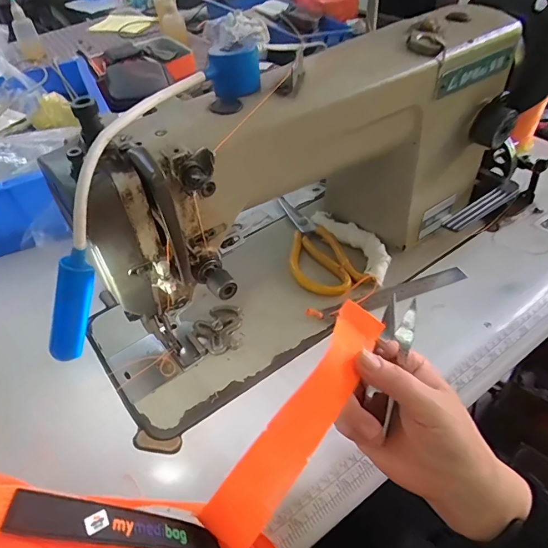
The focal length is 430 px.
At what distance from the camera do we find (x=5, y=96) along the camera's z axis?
0.886 metres

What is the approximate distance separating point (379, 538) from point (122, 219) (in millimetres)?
446

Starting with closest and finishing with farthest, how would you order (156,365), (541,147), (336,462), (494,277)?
(336,462) → (156,365) → (494,277) → (541,147)

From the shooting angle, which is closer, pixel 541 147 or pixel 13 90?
pixel 541 147

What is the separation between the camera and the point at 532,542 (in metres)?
0.267

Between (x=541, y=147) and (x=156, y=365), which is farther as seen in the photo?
(x=541, y=147)

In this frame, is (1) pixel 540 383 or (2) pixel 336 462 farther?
(1) pixel 540 383

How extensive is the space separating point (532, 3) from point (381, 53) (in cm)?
23.2

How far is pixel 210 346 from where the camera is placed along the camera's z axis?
1.392 ft

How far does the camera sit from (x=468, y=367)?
16.37 inches

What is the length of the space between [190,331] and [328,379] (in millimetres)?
216

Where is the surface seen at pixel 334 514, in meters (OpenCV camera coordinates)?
(0.049, 0.195, 0.340)

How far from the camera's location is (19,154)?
0.580 m

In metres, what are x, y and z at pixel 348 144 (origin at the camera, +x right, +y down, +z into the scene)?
(0.074, -0.131, 0.443)

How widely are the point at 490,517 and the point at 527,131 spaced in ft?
1.976

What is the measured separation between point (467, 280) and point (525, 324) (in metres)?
0.071

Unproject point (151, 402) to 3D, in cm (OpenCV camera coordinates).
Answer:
(-11.4, 12.0, 38.6)

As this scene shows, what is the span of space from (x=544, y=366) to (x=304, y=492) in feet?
4.896

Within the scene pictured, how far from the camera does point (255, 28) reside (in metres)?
1.159

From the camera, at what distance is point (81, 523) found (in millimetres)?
197

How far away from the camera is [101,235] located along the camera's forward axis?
0.270 m

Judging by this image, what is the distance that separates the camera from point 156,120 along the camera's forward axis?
304mm

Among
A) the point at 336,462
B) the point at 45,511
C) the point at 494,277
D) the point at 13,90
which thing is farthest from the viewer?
the point at 13,90
